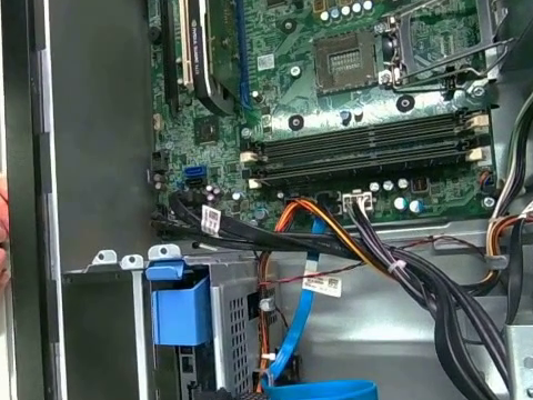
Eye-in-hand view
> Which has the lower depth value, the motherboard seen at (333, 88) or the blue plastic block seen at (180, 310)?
That would be the blue plastic block.
